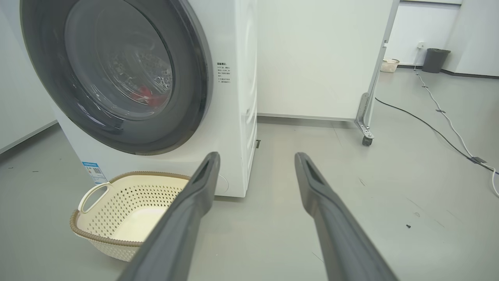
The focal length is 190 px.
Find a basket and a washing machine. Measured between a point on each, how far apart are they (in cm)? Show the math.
Basket: pixel (120, 219), depth ≈ 59.8 cm
Washing machine: pixel (144, 63), depth ≈ 51.2 cm
Gap in the image plane ≈ 46.6 cm
Depth gap = 59.8 − 51.2 = 8.6 cm
Distance = √(gap in the image plane² + depth gap²) = √(46.6² + 8.6²) = 47.4 cm
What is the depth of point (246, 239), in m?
0.583
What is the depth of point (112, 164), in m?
0.655
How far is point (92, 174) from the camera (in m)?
0.694
